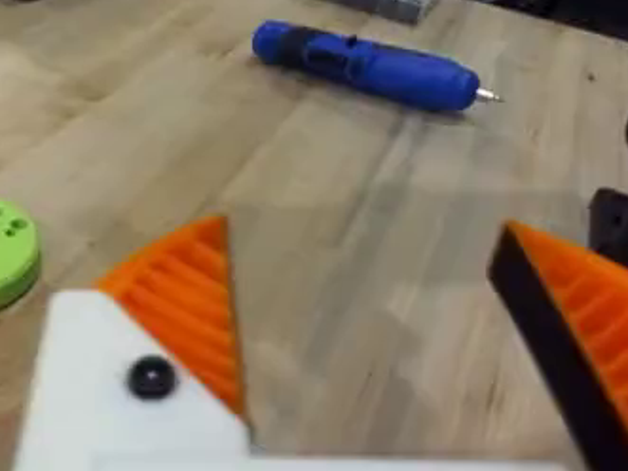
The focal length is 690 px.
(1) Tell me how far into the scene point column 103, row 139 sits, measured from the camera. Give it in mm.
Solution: Looks like 498 millimetres.
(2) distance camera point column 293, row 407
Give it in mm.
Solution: It's 353 millimetres away.
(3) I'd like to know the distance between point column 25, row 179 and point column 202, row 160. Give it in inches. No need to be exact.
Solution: Roughly 5 inches.
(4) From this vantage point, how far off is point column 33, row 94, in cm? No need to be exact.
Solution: 53 centimetres or so.
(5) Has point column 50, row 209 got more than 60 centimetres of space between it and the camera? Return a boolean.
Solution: false
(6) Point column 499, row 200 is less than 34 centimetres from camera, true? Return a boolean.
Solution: false
